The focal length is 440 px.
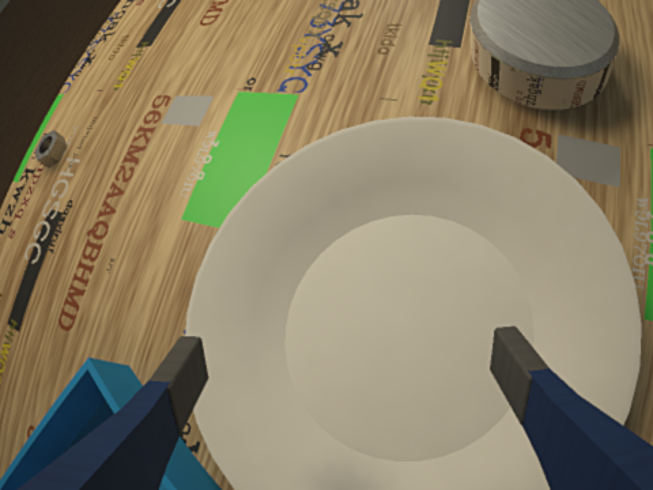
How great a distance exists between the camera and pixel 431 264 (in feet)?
0.656

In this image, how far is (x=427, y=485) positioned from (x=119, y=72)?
37.4 centimetres

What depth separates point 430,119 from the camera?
0.665ft

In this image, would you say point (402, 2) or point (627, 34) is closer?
point (627, 34)

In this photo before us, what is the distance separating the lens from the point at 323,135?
0.810ft

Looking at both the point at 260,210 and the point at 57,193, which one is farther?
the point at 57,193

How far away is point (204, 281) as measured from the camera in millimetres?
208

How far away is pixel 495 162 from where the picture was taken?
19.2 cm

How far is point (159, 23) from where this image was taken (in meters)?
0.344

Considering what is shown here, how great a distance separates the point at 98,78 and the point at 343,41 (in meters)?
0.228

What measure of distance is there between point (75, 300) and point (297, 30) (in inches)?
9.38

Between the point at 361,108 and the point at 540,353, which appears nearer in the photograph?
the point at 540,353

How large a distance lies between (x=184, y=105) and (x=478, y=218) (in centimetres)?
21.3

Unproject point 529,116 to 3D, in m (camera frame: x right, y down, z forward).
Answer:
(0.110, -0.070, 0.216)

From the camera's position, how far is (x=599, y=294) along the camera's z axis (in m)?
0.160

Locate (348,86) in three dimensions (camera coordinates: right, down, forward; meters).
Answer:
(0.013, -0.095, 0.255)

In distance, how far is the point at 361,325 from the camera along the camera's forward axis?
19.9 centimetres
